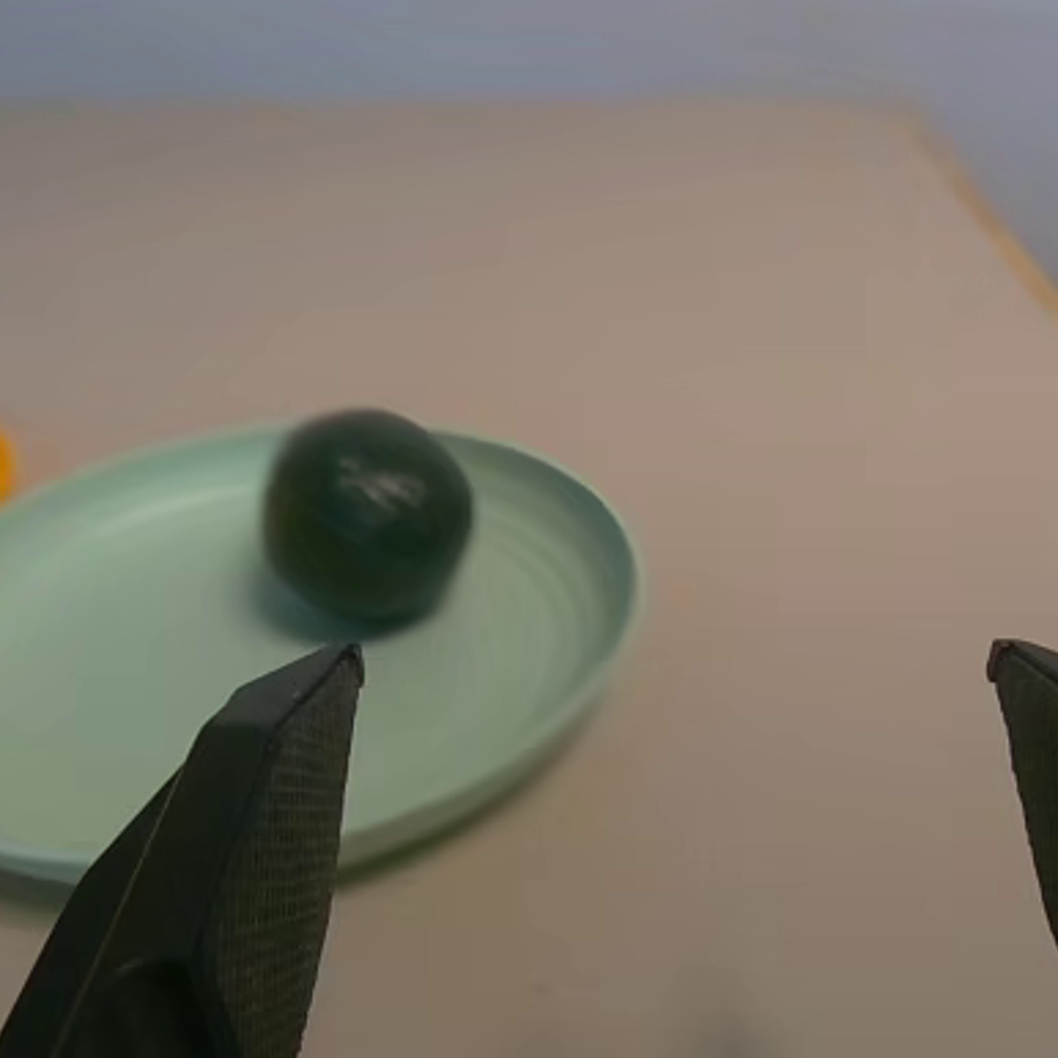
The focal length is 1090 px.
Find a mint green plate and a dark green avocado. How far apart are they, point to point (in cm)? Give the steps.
Mint green plate: at (39, 670), depth ~ 28.0 cm
Dark green avocado: at (368, 505), depth ~ 26.1 cm
Offset across the image ~ 9.8 cm
Depth offset = 28.0 - 26.1 = 1.9 cm
Straight-line distance = sqrt(offset across the image**2 + depth offset**2) = sqrt(9.8**2 + 1.9**2) = 10.0 cm
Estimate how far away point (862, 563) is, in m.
0.331
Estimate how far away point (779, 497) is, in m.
0.359
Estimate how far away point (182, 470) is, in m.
0.339
